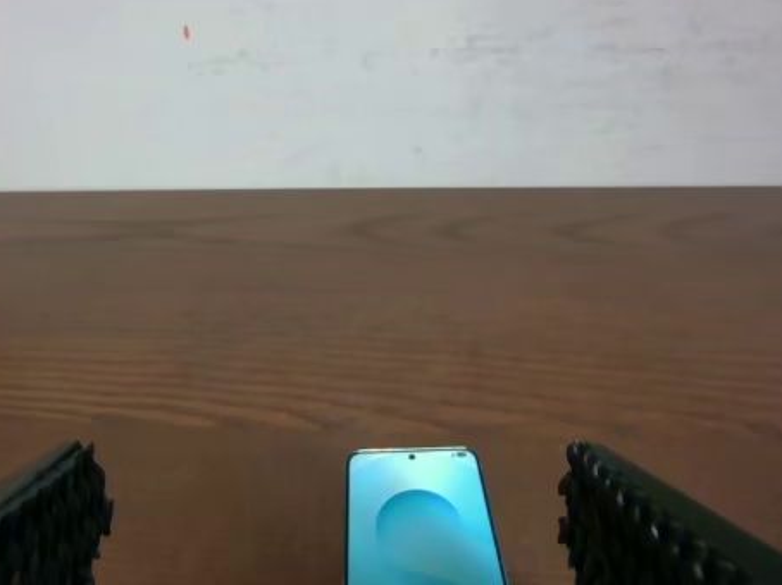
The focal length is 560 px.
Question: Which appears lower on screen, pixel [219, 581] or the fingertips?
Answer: pixel [219, 581]

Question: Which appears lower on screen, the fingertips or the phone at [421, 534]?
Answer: the phone at [421, 534]

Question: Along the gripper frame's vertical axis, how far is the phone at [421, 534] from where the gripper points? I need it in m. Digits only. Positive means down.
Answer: 0.147

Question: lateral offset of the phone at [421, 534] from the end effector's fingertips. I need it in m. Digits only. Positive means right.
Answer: 0.036

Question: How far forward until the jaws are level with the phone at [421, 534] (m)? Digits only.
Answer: 0.107

